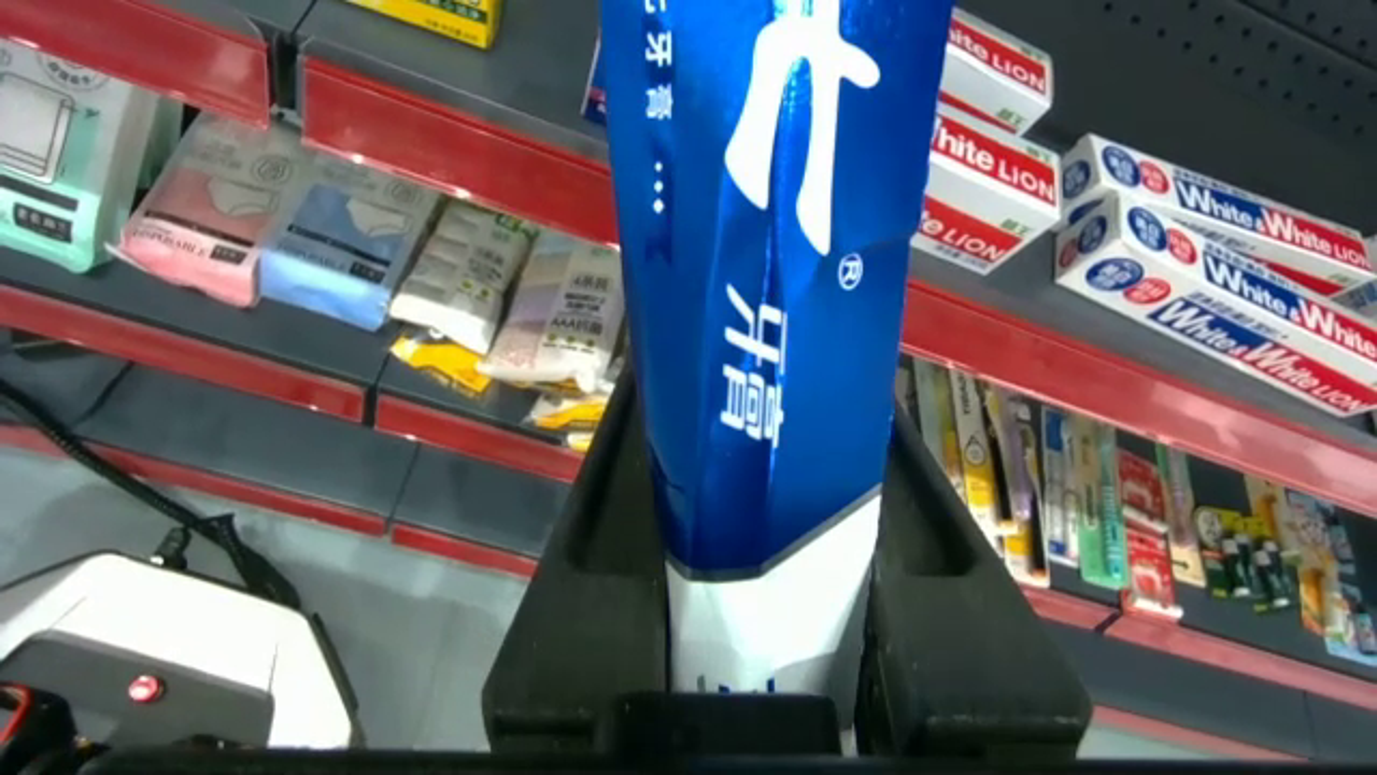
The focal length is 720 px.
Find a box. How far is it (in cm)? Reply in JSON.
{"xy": [1141, 265], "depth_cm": 37.0}
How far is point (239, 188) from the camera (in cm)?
67.0
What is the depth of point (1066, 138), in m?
0.474
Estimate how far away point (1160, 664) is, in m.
1.187
